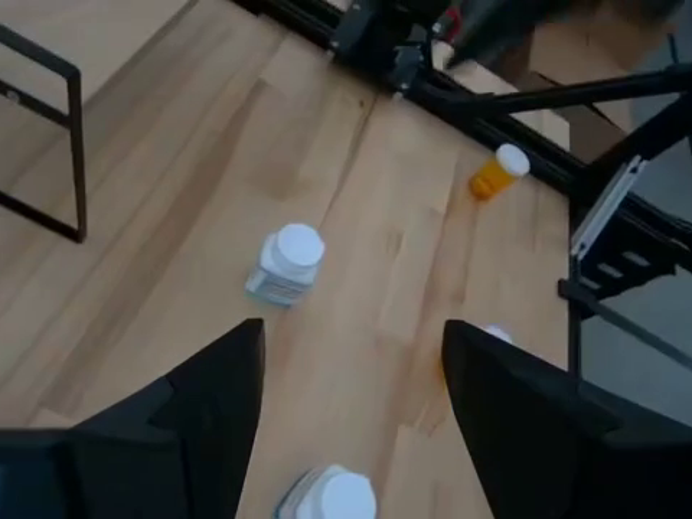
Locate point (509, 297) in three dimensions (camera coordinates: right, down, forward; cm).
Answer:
(19.7, 4.6, 57.7)

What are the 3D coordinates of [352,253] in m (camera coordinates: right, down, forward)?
(0.006, -0.007, 0.502)

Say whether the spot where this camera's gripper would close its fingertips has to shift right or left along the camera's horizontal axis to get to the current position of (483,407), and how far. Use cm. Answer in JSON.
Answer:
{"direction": "right", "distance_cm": 2.2}

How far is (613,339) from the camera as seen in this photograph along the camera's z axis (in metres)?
2.012

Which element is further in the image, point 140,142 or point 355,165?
point 355,165

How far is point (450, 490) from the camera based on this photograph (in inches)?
16.83

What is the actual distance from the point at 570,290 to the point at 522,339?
0.400ft

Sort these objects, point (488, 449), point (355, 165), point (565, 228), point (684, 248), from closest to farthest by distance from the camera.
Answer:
1. point (488, 449)
2. point (355, 165)
3. point (565, 228)
4. point (684, 248)

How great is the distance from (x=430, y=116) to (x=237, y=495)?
2.166ft

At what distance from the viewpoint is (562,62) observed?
2216mm

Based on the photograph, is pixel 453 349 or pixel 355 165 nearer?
pixel 453 349

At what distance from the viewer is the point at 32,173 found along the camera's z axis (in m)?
0.388

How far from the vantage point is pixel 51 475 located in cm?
3.3

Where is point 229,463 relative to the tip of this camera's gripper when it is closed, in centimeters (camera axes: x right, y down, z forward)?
(-2.3, 1.4, -3.4)

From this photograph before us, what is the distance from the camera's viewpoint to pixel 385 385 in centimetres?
44.8

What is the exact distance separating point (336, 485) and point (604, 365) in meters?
1.931

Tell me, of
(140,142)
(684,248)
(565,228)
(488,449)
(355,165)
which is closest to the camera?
(488,449)

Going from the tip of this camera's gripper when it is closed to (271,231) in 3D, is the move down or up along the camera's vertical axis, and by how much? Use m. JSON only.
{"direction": "up", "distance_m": 0.048}

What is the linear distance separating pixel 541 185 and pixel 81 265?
2.070 ft

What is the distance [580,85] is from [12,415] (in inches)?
27.19

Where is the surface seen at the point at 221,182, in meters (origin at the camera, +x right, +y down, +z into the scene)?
(-0.127, -0.079, 0.470)

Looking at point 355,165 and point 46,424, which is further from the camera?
point 355,165

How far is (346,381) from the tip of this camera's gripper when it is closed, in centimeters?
33.5

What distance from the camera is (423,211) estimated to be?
0.581 metres

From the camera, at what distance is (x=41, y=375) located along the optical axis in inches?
12.77

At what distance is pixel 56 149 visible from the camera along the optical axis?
40.7 centimetres

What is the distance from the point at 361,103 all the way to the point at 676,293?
2.433 m
